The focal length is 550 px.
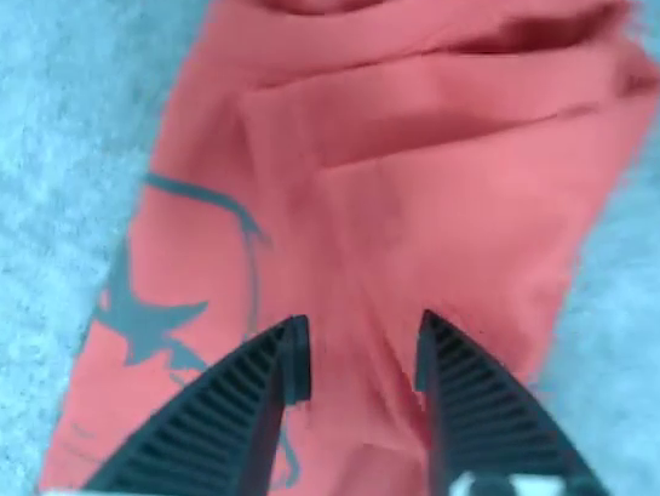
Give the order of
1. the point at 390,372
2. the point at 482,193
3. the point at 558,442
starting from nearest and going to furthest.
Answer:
1. the point at 558,442
2. the point at 482,193
3. the point at 390,372

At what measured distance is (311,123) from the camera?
13.8cm

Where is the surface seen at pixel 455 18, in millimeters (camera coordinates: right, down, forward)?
(31, -56, 133)

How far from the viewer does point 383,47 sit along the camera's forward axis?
0.13 m

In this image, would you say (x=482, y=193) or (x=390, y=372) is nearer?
(x=482, y=193)

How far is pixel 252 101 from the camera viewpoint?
141mm

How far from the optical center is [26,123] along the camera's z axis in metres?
0.18

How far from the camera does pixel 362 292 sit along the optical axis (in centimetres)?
14.8

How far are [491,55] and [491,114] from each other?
1.5cm

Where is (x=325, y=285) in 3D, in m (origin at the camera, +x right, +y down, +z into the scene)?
(-0.001, 0.010, 0.151)

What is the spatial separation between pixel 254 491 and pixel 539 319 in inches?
3.46

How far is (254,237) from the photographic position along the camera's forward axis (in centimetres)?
16.8

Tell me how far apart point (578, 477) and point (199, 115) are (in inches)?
5.05

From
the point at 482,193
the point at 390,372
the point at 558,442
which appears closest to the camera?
the point at 558,442

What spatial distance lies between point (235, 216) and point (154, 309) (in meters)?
0.05

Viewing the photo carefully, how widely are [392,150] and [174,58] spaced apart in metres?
0.08

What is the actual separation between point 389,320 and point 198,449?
0.233 ft

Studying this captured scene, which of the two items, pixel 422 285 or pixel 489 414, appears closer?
pixel 489 414

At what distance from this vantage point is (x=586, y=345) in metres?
0.17

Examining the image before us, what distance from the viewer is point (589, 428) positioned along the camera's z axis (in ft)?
0.58

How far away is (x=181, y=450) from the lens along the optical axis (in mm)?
88

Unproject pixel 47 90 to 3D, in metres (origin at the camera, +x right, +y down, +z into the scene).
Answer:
(-0.090, -0.050, 0.175)
